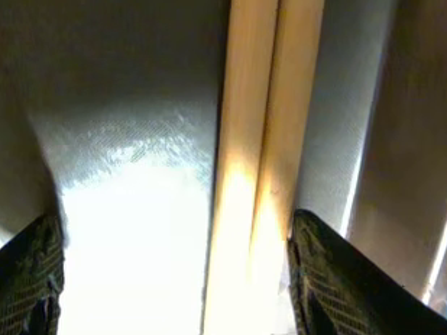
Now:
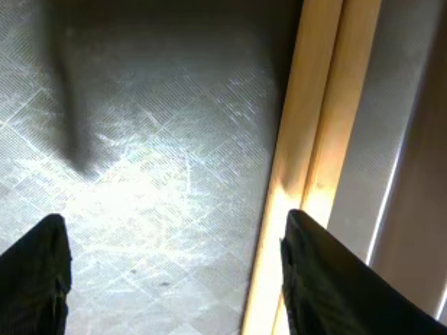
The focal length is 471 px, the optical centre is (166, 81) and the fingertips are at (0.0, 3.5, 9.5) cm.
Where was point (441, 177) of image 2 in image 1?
[413, 170]
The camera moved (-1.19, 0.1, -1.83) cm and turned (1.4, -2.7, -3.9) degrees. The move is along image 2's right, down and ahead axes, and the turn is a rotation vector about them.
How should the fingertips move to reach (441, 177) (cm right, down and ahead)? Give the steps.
In image 1: (413, 170)
Lens distortion: small
Corrected for the turn = (413, 170) rotated by (-1.4, 2.7, 3.9) degrees = (436, 202)
Shift in y = 202 - 177 = 25 px
Pixels from centre = 202 - 81 = 121 px
Depth = (focal length × move down - pixels from centre × move ahead) / shift = (471 × 0.1 - 121 × (-1.83)) / 25 = (47.1 - (-221.43)) / 25 = 268.53 / 25 = 10.7 cm
Right of the camera = (x - centre x) × depth / focal length = (441 - 166) × 10.7 / 471 = 6.2 cm
Down from the camera = (y - centre y) × depth / focal length = (177 - 81) × 10.7 / 471 = 2.2 cm
Offset = (right, down, depth) - fingertips = (6.2, 2.2, 10.7) - (0.0, 3.5, 9.5) = (6.2, -1.3, 1.2) cm
Is that point where the fingertips would close? no
